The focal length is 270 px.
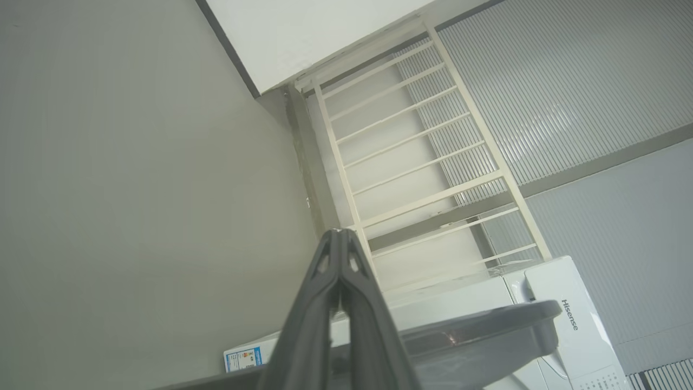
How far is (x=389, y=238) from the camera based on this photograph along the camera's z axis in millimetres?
1271

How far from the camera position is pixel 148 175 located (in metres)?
0.623

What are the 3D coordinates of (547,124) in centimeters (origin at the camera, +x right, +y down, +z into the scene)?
(92.1, -30.1, 118.7)

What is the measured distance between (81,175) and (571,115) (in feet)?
5.600

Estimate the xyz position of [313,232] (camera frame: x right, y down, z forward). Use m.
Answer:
(-0.154, 0.200, 1.243)

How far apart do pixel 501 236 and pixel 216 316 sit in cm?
111.5

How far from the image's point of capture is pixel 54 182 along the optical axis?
1.476 feet

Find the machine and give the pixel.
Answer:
(563,325)

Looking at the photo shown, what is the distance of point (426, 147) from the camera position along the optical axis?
1308 millimetres

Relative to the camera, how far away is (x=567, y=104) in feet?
3.850

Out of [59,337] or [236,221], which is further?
[236,221]

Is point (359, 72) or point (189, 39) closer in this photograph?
point (189, 39)

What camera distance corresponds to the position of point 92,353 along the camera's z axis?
1.337 ft

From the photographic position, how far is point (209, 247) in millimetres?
708

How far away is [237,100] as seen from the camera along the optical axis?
3.691 feet

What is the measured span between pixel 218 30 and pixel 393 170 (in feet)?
3.311

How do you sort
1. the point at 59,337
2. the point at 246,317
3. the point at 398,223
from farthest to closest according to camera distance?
the point at 398,223 → the point at 246,317 → the point at 59,337

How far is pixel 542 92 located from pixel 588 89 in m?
0.201

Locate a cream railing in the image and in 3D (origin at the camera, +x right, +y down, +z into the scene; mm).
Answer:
[411, 162], at (322, -135, 1313)
